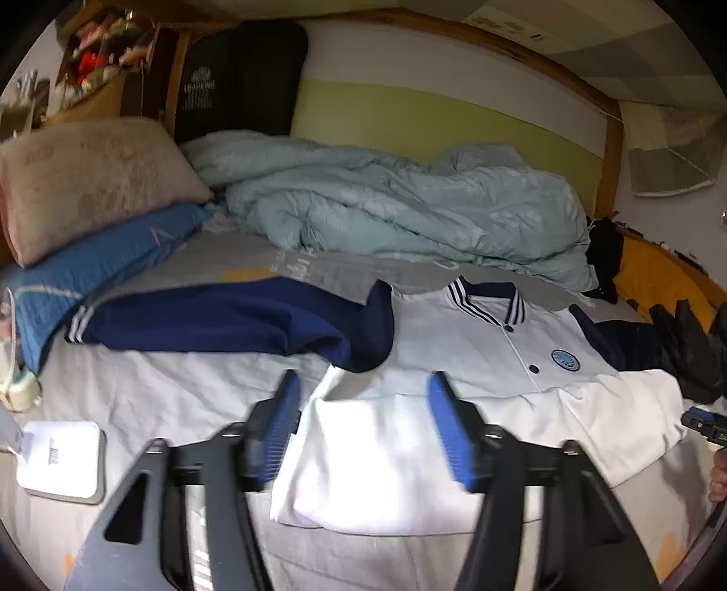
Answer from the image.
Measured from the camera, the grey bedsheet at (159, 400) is 22.3 centimetres away.
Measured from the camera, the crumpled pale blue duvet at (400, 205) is 62.5 centimetres away.
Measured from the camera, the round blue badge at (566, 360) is 36.1 centimetres away.
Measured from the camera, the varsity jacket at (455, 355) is 36.8 centimetres away.
